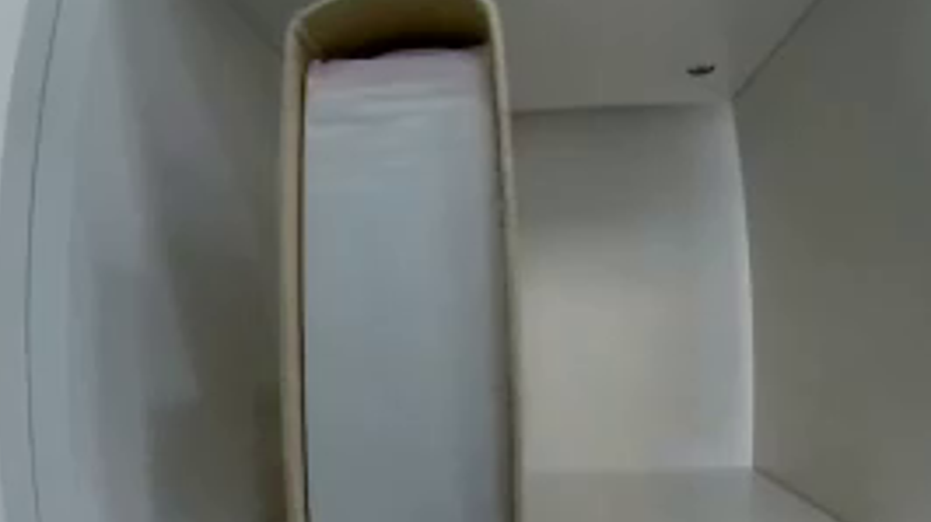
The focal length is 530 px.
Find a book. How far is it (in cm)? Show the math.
Position in the image: (404, 373)
Opposite edges: (280, 355), (515, 350)
Size in the image = √((515 - 280)² + (355 - 350)²) = 235 px
Physical size ≈ 4.6 cm
Depth = focal length · physical size / size in the image = 530 · 4.6 / 235 = 10.4 cm
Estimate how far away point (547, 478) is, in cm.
30.4
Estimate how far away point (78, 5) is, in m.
0.12
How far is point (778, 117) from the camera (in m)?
0.23
